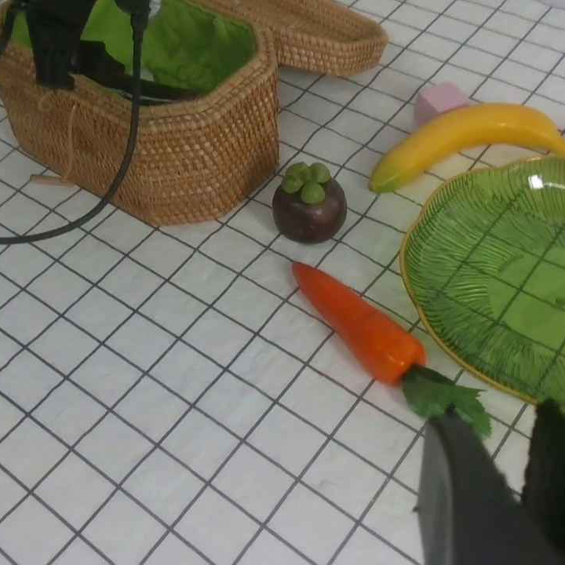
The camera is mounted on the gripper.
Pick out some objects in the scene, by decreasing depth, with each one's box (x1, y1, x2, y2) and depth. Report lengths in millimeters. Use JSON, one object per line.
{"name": "pink block", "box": [414, 82, 471, 126], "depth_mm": 675}
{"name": "purple mangosteen", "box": [272, 162, 348, 244], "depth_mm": 583}
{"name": "orange carrot", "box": [292, 262, 426, 387], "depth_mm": 510}

